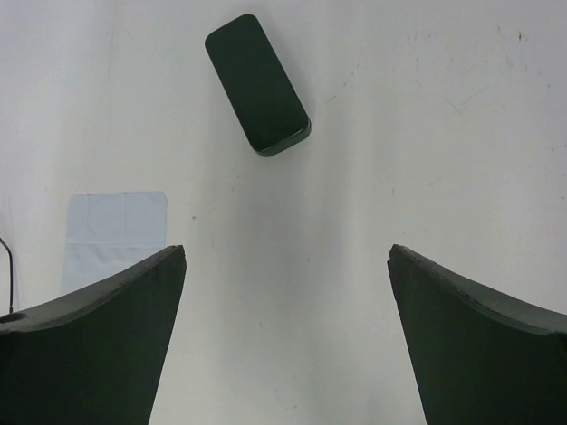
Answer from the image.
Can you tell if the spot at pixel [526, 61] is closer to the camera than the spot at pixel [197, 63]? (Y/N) Y
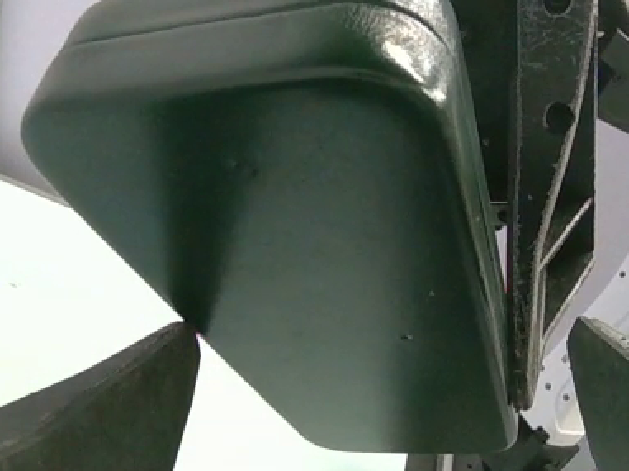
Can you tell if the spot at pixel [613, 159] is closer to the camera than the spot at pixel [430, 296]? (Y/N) N
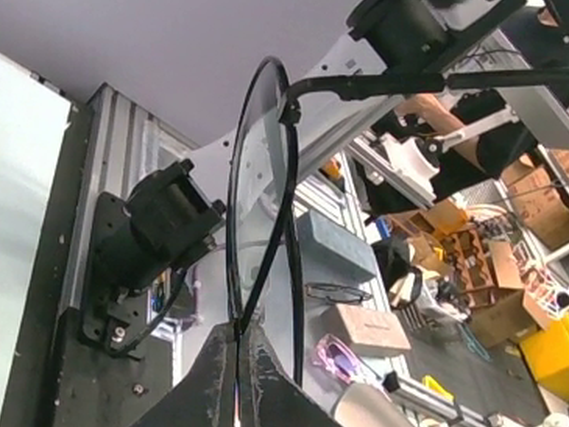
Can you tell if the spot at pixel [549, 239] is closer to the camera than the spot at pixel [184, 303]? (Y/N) N
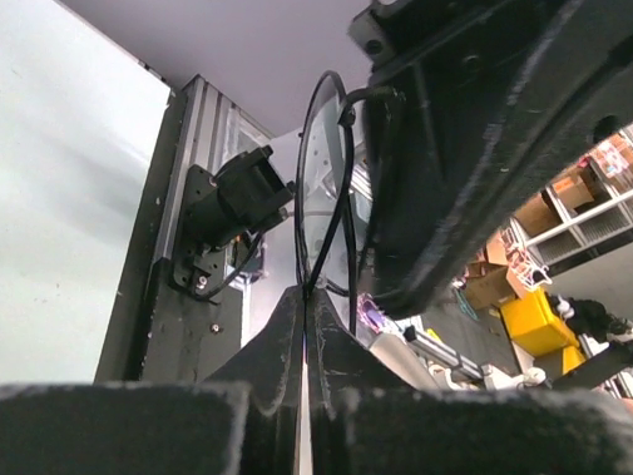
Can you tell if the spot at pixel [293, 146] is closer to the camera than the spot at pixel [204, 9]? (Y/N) Y
